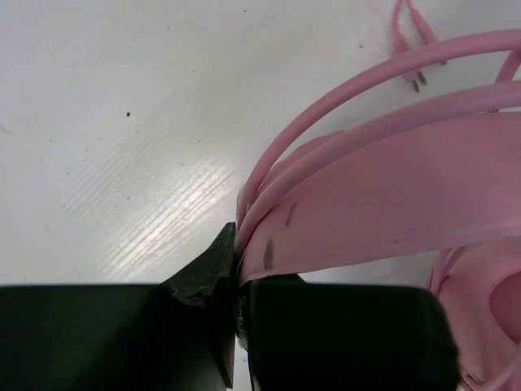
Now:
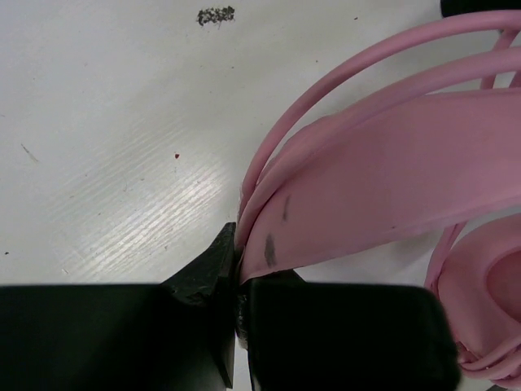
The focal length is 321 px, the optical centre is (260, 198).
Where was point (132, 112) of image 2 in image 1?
[84, 79]
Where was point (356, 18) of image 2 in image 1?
out of view
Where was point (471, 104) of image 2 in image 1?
moved
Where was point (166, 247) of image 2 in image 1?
[128, 197]
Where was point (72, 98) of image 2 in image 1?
[29, 73]
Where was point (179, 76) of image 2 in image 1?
[121, 41]
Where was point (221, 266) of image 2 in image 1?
on the gripper
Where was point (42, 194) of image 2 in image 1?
[16, 161]
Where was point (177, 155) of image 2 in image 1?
[128, 114]
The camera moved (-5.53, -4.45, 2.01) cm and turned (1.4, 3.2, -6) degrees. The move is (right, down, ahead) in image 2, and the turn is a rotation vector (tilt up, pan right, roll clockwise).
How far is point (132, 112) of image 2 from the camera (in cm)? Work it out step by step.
Same point in image 1: (84, 79)
Lens distortion: small
Without the rotation = (84, 79) rotated by (-1.4, -3.2, 6) degrees = (75, 65)
Shift in x = 75 - 132 = -57 px
Pixels from centre = 75 - 260 = -185 px
Depth = (focal length * move right - pixels from centre * move ahead) / shift = (321 * (-5.53) - (-185) * 2.01) / (-57) = (-1775.13 - (-371.85)) / (-57) = -1403.28 / (-57) = 24.6 cm
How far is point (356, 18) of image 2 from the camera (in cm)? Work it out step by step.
Same point in image 1: out of view, so can't triangulate
Depth by eye ≈ 24.7 cm
